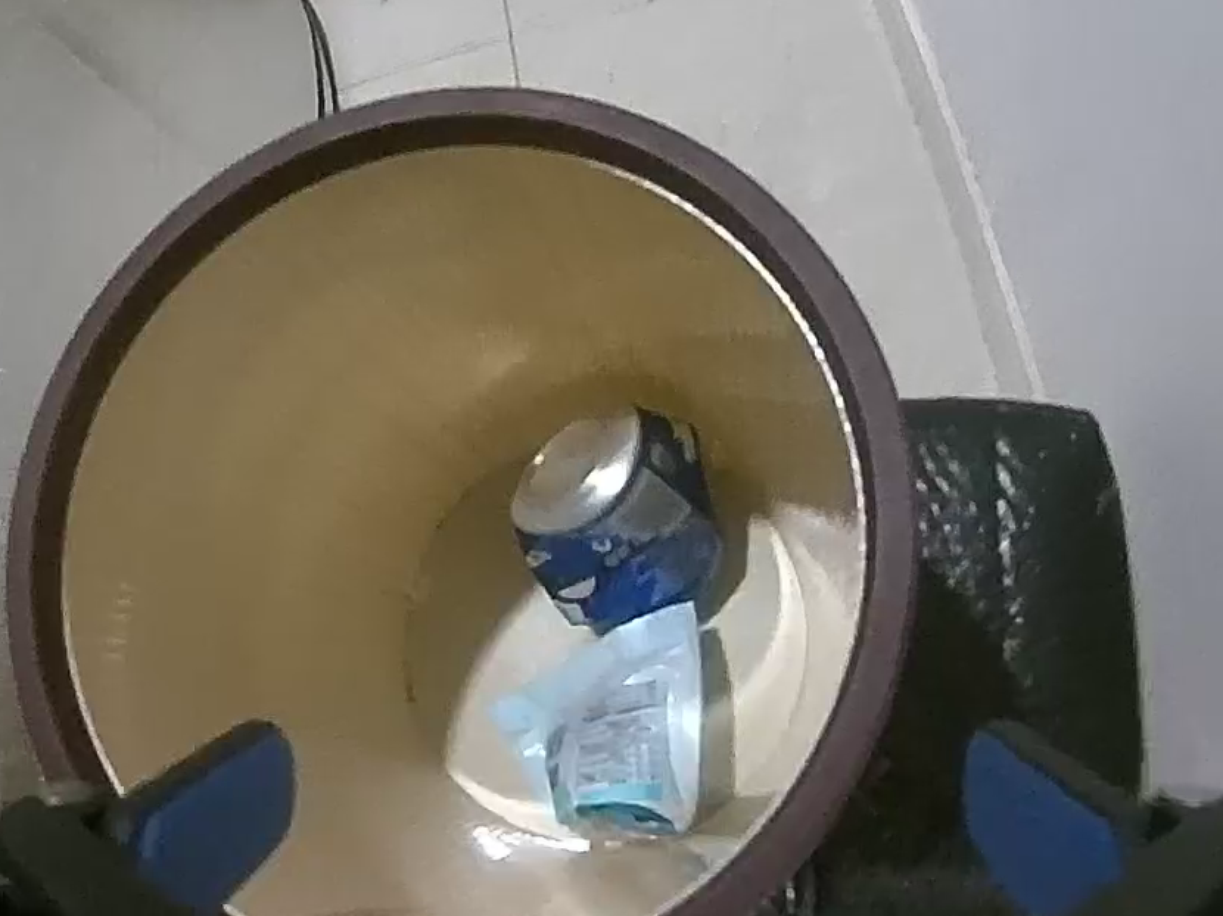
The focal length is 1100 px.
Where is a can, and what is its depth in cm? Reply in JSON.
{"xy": [612, 510], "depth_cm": 43.8}
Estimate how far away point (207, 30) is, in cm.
72.3
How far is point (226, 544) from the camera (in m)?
0.37
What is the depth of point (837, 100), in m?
0.85
